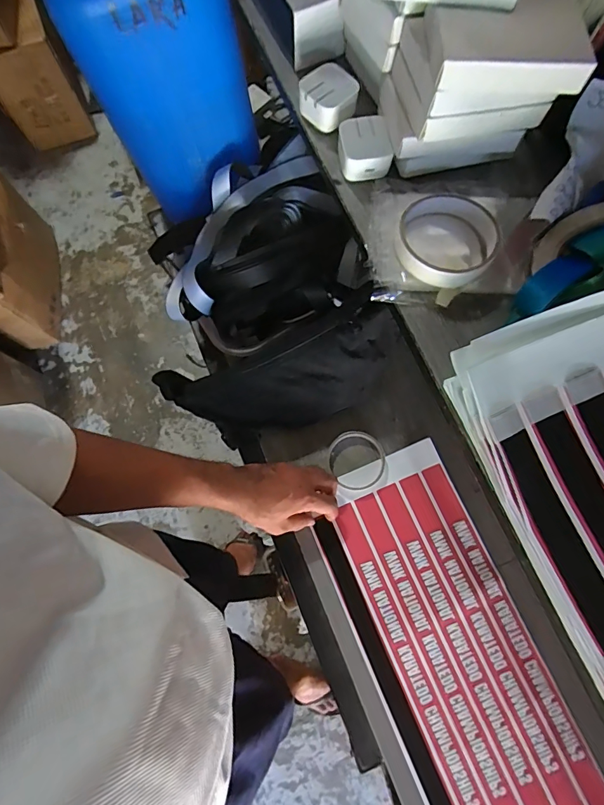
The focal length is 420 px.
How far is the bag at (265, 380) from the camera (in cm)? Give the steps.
Endpoints: (177, 406), (391, 315)
Actual size ≈ 32.1 cm
Size in pixels = √((391 - 177)² + (406 - 315)²) = 233 px
Distance from the camera = focal length · actual size / size in pixels = 420 · 32.1 / 233 = 57.9 cm
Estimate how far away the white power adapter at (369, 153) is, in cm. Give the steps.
Endpoints: (365, 116), (365, 181)
Actual size ≈ 5.9 cm
Size in pixels = 181 - 116 = 65 px
Distance from the camera = focal length · actual size / size in pixels = 420 · 5.9 / 65 = 38.1 cm
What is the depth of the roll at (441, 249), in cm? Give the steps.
Endpoints: (410, 275), (481, 204)
Actual size ≈ 8.4 cm
Size in pixels = √((481 - 410)² + (275 - 204)²) = 100 px
Distance from the camera = focal length · actual size / size in pixels = 420 · 8.4 / 100 = 35.3 cm
